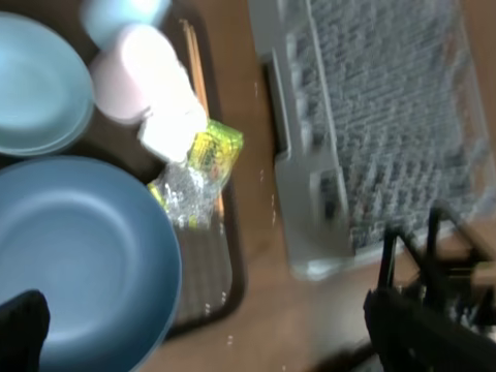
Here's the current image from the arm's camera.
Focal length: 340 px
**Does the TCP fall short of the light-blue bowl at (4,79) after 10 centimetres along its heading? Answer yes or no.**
yes

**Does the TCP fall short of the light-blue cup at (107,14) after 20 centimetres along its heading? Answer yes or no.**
yes

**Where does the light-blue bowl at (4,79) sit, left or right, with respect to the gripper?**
left

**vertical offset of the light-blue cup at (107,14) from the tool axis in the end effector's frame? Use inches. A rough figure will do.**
3 inches up

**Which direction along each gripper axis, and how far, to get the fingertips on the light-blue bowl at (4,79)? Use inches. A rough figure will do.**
7 inches to the left, 1 inch up, 10 inches forward

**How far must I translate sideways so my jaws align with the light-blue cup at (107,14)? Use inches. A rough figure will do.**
4 inches to the left

